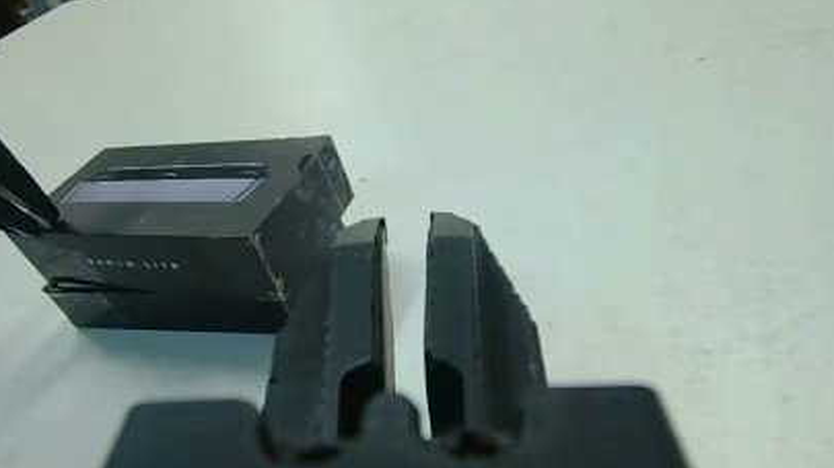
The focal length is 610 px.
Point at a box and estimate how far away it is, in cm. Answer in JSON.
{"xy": [192, 234], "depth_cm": 18.6}
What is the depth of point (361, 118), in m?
0.312
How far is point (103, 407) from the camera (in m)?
0.199
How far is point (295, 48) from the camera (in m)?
0.428
